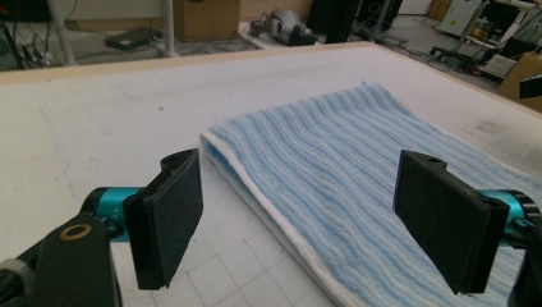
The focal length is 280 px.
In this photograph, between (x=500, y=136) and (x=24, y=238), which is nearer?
(x=24, y=238)

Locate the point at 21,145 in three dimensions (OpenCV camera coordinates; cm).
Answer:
(-19.1, -0.6, 21.0)

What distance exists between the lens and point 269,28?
8.200 ft

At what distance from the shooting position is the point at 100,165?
0.21 meters

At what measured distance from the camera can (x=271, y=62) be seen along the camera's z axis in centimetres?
43.9

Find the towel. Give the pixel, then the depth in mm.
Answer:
(357, 192), 227 mm

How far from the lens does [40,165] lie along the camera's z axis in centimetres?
19.8

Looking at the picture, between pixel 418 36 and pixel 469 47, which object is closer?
pixel 469 47

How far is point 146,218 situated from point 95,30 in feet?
8.43

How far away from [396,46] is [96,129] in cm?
361.5

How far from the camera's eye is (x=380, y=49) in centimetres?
61.5

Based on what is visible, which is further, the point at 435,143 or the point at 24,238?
the point at 435,143

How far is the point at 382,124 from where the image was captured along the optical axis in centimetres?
32.9

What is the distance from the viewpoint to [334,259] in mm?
176

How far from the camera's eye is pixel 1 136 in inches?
8.46

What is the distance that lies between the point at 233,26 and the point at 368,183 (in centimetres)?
250.5

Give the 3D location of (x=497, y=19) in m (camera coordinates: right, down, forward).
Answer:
(2.781, -1.642, 3.383)

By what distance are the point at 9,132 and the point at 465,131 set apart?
1.595 ft
